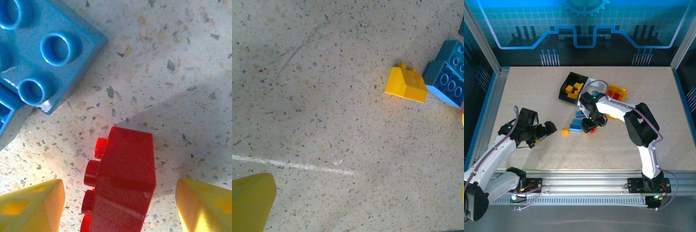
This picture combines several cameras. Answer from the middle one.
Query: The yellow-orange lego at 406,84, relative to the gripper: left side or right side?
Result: right
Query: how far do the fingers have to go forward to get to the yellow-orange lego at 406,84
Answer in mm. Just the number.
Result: 107
